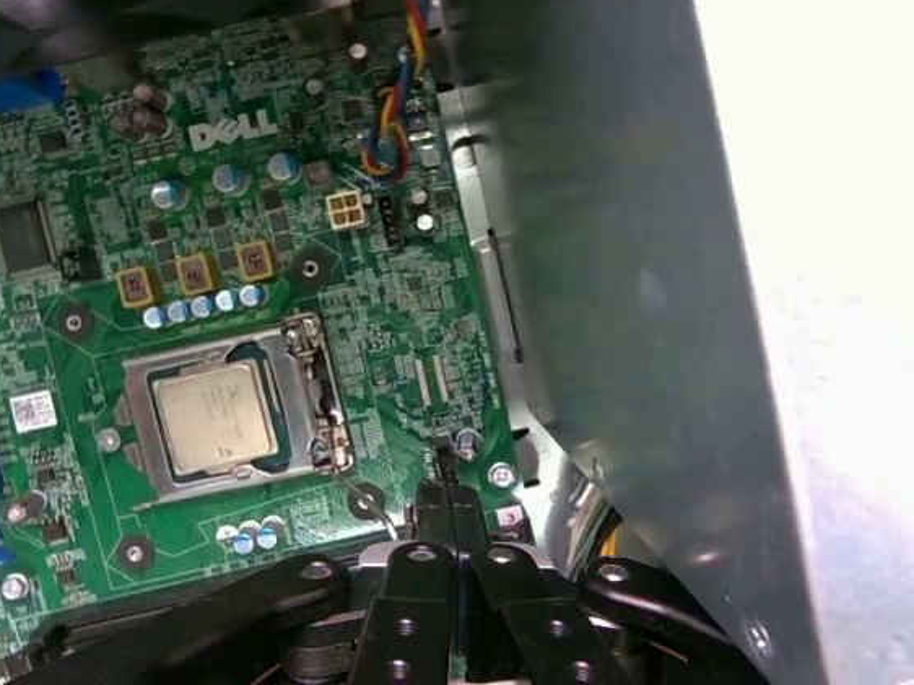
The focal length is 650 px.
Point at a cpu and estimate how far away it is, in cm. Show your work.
Pixel: (220, 418)
Edge pixels: (162, 432), (266, 404)
Size in pixels = √((266 - 162)² + (432 - 404)²) = 108 px
Actual size ≈ 3.3 cm
Depth = focal length · actual size / size in pixels = 650 · 3.3 / 108 = 19.9 cm
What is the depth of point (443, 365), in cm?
20.4
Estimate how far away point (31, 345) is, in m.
0.200
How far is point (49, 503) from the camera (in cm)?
20.3
